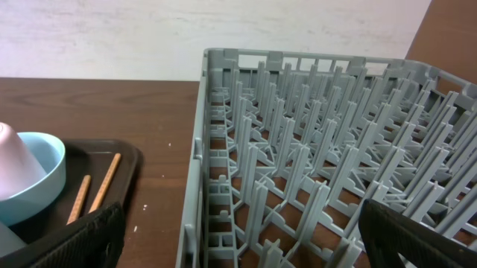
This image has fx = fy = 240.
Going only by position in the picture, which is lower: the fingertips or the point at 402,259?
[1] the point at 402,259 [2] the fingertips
1
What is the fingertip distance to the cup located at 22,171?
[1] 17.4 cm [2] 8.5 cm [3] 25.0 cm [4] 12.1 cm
3
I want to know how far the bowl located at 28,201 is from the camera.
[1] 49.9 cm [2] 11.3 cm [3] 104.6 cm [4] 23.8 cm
4
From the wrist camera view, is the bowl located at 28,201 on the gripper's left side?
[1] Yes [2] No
1
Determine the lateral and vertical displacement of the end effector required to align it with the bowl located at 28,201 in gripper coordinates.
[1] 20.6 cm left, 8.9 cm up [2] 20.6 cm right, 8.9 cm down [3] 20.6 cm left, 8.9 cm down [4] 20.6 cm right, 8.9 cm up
3
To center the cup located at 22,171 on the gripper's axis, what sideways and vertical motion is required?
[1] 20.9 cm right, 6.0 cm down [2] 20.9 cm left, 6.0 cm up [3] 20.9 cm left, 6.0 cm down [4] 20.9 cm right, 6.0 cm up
3
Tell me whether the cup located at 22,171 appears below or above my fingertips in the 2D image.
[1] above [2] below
1
